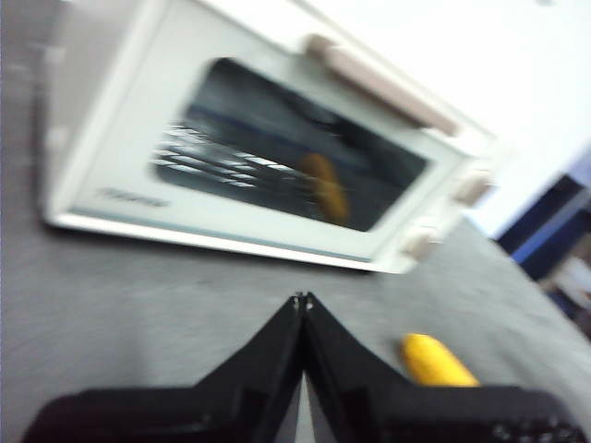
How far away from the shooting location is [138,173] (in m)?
0.252

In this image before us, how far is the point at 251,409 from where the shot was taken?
0.062 m

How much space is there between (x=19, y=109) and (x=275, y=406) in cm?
38.0

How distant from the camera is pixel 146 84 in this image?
21.7cm

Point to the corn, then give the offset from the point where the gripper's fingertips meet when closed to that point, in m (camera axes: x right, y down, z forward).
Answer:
(436, 363), offset (0.117, 0.096, 0.250)

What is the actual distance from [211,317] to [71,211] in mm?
114

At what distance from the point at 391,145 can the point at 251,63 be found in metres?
0.134

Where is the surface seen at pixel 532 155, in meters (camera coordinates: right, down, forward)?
(0.734, -0.213, 1.347)

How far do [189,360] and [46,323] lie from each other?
0.082m

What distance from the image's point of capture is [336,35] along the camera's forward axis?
0.235m

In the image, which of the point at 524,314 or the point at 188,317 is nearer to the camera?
the point at 188,317

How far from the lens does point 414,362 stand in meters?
0.386

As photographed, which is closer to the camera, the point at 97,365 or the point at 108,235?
the point at 97,365

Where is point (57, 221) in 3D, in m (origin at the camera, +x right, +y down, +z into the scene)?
(-0.145, 0.000, 0.251)

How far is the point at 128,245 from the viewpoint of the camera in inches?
12.02

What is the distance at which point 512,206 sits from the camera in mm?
1544

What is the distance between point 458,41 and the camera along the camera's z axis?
2.872 ft

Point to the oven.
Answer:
[259,157]

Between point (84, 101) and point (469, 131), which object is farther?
point (469, 131)
